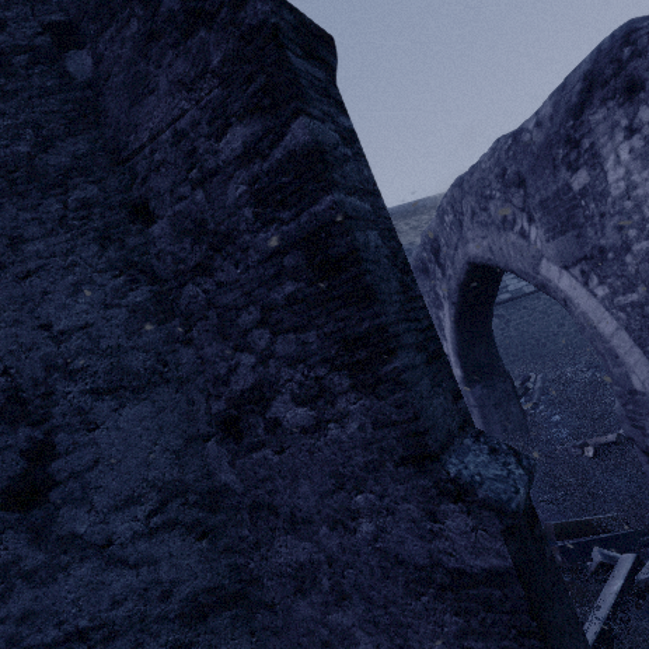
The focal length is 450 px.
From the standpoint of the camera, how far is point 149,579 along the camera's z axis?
112 inches

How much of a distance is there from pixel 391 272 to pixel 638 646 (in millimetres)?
3570

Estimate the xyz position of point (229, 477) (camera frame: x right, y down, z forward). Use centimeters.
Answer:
(-60, 96, 285)

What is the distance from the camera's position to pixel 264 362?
8.62 ft

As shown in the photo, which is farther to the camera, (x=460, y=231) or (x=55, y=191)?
(x=460, y=231)

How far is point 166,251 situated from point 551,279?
3.99 meters

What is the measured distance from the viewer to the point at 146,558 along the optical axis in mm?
2845

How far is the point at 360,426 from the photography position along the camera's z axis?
2354mm

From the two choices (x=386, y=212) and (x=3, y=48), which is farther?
(x=3, y=48)

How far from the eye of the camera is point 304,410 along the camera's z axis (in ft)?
8.26

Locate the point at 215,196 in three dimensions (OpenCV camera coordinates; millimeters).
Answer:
(-649, -761, 2660)

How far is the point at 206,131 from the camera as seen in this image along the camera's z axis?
8.60 ft

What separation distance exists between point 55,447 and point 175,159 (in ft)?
6.43

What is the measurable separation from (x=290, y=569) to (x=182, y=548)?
72 centimetres

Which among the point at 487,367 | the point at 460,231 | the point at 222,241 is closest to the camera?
the point at 222,241

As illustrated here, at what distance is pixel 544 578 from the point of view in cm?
228

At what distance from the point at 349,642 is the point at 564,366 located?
47.7ft

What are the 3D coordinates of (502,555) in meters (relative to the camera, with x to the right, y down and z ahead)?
(0.81, 1.05, 2.05)

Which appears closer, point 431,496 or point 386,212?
point 431,496

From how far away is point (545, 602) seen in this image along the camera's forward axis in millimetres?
2183

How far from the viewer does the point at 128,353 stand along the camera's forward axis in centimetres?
294

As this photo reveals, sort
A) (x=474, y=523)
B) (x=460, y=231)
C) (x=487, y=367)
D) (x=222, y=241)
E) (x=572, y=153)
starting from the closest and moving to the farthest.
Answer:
1. (x=474, y=523)
2. (x=222, y=241)
3. (x=572, y=153)
4. (x=460, y=231)
5. (x=487, y=367)

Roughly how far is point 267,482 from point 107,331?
1423 mm
